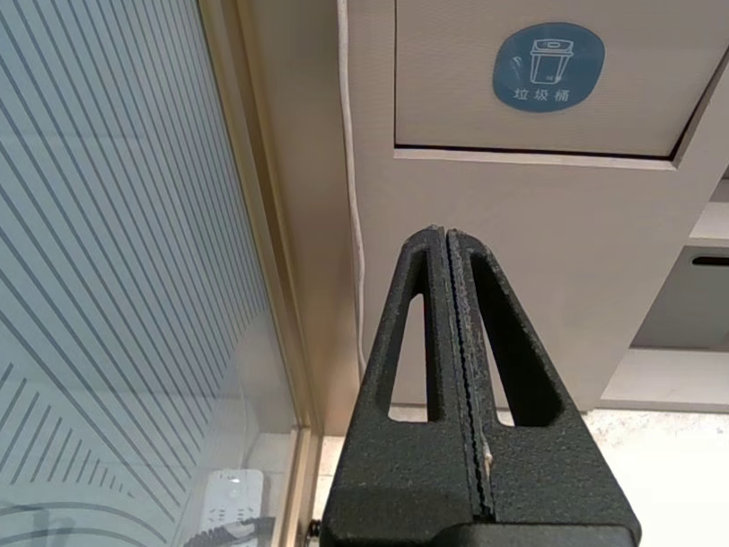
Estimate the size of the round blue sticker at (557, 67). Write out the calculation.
Actual span ~ 9.5 cm
Opposite edges: (495, 67), (601, 67)
Span in the image = 601 - 495 = 106 px
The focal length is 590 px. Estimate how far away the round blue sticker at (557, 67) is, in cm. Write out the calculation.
Distance from the camera = focal length * actual span / span in the image = 590 * 9.5 / 106 = 52.9 cm
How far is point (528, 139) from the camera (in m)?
0.584
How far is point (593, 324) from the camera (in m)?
0.799
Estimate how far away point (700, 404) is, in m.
0.961
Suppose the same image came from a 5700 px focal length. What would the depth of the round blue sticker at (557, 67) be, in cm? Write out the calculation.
Distance from the camera = focal length * actual span / span in the image = 5700 * 9.5 / 106 = 510.8 cm
